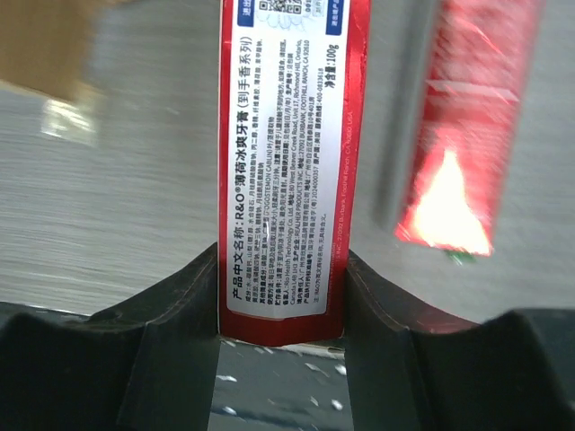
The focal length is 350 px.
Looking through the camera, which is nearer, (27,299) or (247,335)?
(247,335)

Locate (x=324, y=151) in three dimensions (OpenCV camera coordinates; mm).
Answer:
(11, -19, 104)

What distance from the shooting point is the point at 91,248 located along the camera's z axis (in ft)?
0.94

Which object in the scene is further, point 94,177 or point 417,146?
point 94,177

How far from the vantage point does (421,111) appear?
0.21 m

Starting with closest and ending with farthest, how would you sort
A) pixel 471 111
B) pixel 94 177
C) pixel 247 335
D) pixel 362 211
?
pixel 247 335 < pixel 471 111 < pixel 362 211 < pixel 94 177

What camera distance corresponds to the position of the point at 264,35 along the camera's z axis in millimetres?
97

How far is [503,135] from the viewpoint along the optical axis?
0.20 m

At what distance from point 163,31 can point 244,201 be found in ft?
0.74

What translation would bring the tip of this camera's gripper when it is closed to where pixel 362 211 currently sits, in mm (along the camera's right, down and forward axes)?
(56, -21, 107)

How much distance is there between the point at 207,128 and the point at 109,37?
10.7 cm

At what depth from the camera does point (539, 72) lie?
0.764ft

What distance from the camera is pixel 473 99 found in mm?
200

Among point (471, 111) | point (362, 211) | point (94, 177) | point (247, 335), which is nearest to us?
point (247, 335)

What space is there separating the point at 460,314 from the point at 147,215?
0.25 meters

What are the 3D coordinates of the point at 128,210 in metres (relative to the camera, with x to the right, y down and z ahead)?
(-0.128, -0.004, 0.280)

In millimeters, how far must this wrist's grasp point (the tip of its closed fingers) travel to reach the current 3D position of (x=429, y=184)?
111

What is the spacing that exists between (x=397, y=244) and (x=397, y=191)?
0.126ft

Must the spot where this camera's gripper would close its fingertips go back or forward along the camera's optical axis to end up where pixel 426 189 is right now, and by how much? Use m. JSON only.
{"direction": "forward", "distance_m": 0.060}

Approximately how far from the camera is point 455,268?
0.821 ft

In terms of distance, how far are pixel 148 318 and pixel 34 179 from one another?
288 mm

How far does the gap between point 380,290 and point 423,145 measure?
0.464ft

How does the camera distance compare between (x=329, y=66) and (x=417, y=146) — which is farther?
(x=417, y=146)

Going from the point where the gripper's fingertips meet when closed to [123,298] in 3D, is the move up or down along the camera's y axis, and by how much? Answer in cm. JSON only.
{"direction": "down", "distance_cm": 5.1}

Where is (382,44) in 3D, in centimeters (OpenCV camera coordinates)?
(6.6, -12.0, 24.5)

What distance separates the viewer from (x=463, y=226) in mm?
209

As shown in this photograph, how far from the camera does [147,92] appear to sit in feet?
0.89
